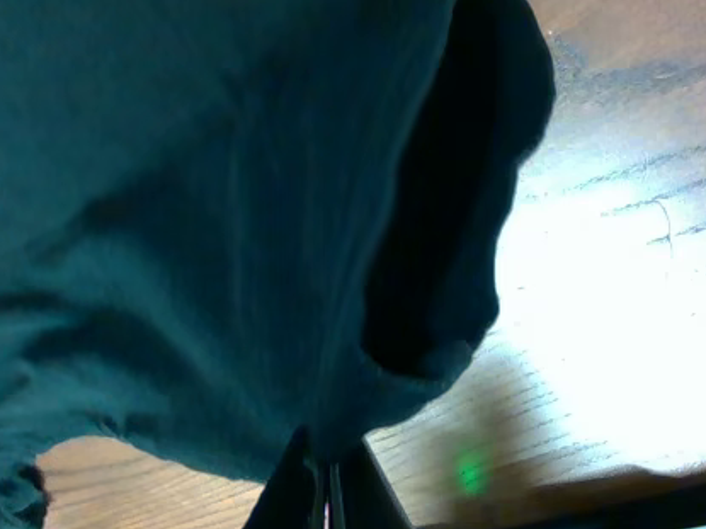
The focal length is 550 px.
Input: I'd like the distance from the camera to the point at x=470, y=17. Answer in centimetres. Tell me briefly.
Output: The point at x=470, y=17 is at a depth of 16.6 centimetres.
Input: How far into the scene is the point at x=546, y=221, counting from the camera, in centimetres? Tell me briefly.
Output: Relative to the camera, the point at x=546, y=221 sits at a depth of 20.3 centimetres.
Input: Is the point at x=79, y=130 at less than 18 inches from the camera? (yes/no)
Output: yes
